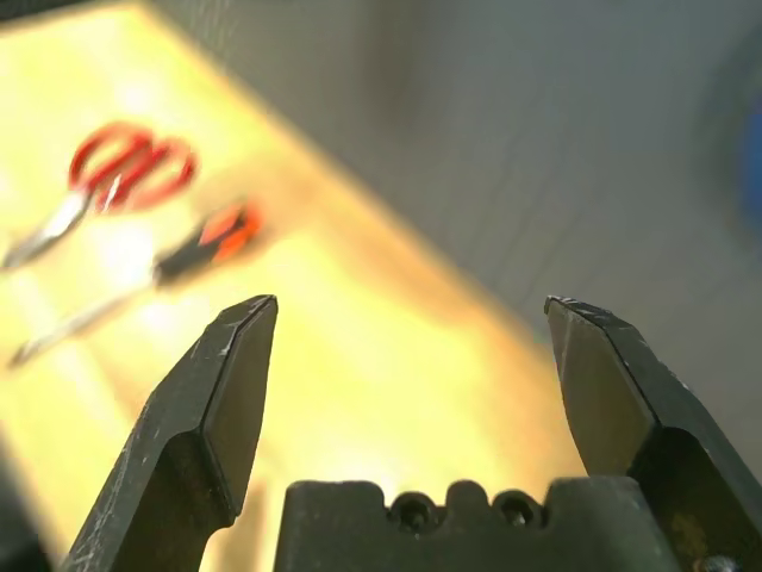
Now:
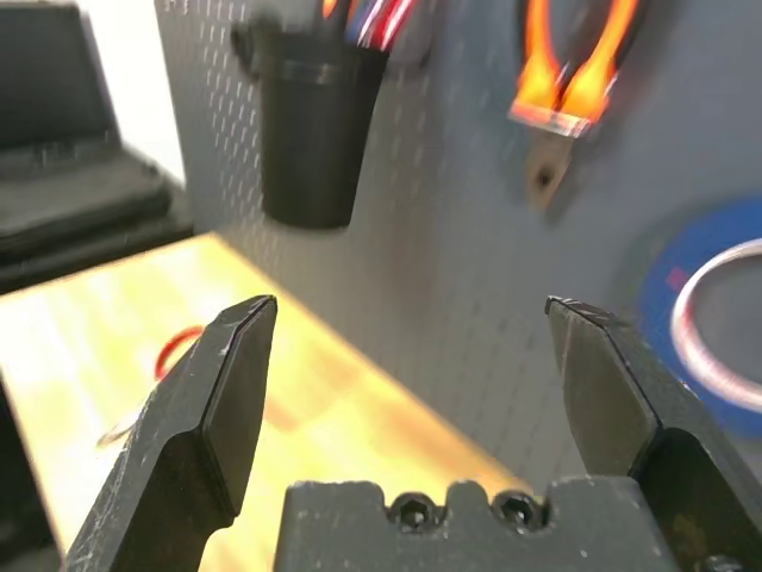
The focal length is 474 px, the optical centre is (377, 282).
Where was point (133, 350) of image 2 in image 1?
[37, 158]
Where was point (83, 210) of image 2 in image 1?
out of view
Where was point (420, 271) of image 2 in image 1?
[407, 59]
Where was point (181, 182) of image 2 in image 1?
out of view
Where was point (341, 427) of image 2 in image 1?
[300, 258]
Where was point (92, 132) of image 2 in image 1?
out of view
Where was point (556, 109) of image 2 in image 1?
out of view
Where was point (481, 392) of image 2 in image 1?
[470, 225]
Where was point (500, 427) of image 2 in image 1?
[488, 266]
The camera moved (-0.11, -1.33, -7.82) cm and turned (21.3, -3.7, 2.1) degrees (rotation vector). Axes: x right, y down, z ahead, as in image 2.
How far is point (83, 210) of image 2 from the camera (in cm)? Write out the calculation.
Match in image 1: out of view, so can't triangulate
Estimated depth: about 88.1 cm
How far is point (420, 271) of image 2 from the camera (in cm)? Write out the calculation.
Match in image 1: (407, 59)
Lens distortion: small
Without the rotation = (407, 59) rotated by (-21.3, 3.7, -2.1) degrees = (430, 248)
Disparity in y = 248 - 271 = -23 px
Pixels from centre = 248 - 282 = -34 px
Depth = (focal length * move down - pixels from centre * move ahead) / disparity = (474 * (-1.33) - (-34) * (-7.82)) / (-23) = (-630.42 - 265.88) / (-23) = -896.3 / (-23) = 39.0 cm
